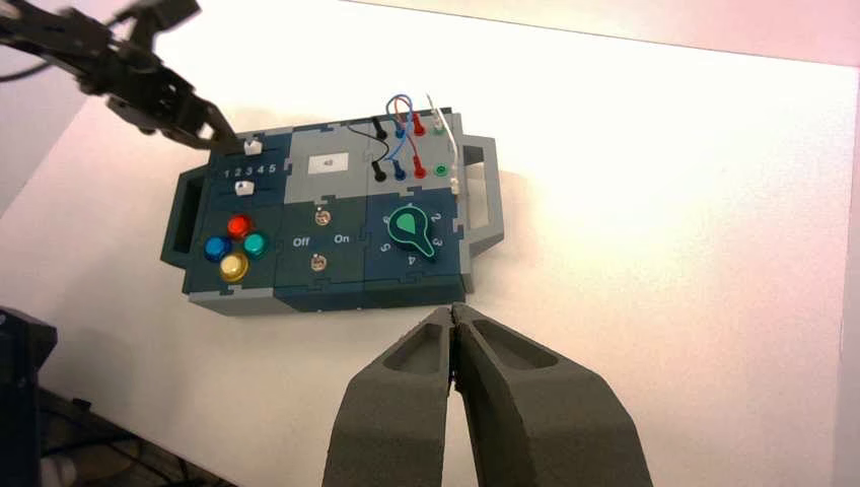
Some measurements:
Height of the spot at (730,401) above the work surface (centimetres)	0.0
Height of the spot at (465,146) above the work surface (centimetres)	8.6
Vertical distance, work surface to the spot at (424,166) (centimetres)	8.8
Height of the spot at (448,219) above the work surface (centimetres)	8.9
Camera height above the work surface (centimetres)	50.6
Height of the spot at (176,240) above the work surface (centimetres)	8.5
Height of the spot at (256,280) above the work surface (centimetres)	9.0
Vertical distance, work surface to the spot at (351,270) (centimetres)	8.9
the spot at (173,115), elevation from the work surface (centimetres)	20.1
